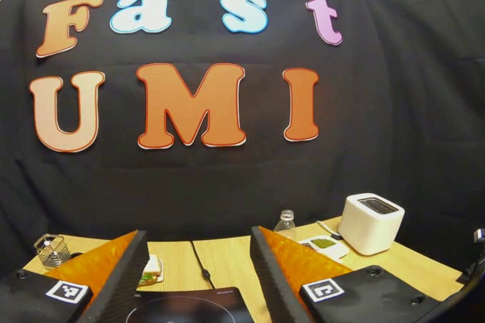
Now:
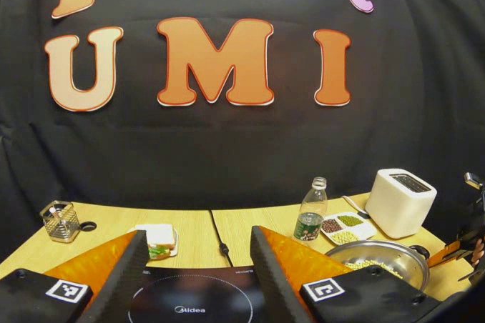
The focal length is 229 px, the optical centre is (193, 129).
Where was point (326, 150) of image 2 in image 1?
[297, 181]
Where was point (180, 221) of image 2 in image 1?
[164, 251]
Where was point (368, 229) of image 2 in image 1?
[340, 249]
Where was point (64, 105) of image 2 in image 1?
[49, 145]
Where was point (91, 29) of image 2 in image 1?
[74, 72]
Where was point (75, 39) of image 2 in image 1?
[59, 81]
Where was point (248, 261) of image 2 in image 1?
[229, 285]
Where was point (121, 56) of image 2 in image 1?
[103, 101]
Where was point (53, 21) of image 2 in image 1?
[37, 59]
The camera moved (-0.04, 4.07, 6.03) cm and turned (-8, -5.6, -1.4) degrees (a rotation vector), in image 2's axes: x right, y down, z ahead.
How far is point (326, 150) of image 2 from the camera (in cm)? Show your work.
In image 1: (297, 181)
Lens distortion: too large to triangulate
Depth by eye ≈ 67.4 cm
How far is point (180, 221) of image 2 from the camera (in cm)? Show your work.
In image 1: (164, 251)
Lens distortion: too large to triangulate
Depth by eye ≈ 62.7 cm
